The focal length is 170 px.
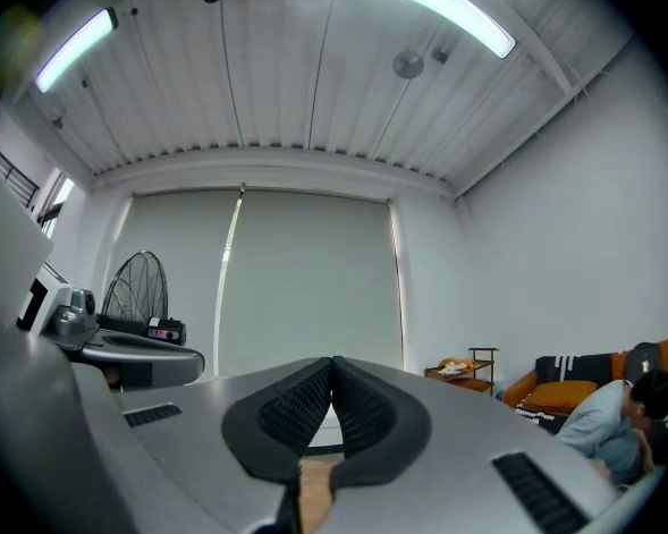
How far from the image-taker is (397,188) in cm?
212.5

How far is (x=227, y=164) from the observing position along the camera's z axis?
1.763m

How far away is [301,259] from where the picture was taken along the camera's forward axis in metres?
1.787

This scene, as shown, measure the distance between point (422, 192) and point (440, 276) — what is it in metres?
1.251

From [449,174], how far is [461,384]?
2731 millimetres

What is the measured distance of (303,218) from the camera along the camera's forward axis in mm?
1949

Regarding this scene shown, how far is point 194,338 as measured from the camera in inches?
52.95

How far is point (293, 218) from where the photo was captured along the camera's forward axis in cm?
192.3

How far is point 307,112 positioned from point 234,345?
7.968 feet

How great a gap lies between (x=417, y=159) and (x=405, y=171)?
0.240 meters

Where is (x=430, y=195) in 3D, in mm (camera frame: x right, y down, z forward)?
(1418, -1053, 2247)

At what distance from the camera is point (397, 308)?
1.826 m

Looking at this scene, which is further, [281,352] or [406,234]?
[406,234]

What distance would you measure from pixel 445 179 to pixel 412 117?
124.8 centimetres

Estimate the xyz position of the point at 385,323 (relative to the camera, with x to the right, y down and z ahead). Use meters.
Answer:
(0.545, 0.603, 1.744)

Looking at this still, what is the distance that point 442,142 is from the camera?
1.645 m

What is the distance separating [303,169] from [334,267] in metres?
1.270

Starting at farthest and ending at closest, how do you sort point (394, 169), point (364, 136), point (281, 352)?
point (394, 169) > point (364, 136) > point (281, 352)

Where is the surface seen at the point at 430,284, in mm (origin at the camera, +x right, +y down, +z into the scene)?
(1068, 186, 1763)

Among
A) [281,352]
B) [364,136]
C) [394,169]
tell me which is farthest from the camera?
[394,169]

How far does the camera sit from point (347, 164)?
1.934 meters

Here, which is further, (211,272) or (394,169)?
(394,169)
